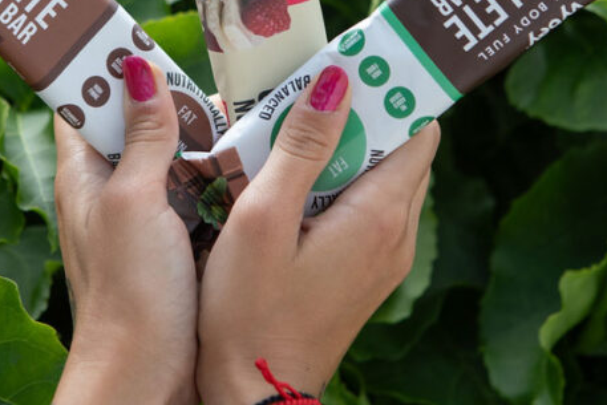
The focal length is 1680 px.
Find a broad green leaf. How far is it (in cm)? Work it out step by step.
Location: (538, 274)
Endpoints: (505, 396), (581, 152)
Size in the image = sqrt((581 - 505)**2 + (396 - 152)**2) = 256 px
True size ~ 10.9 cm
Depth = focal length * true size / size in the image = 1680 * 10.9 / 256 = 71.5 cm
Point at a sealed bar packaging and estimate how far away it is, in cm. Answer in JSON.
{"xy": [438, 35], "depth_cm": 54.5}
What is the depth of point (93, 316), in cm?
53.7
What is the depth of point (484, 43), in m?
0.545
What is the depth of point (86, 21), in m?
0.543
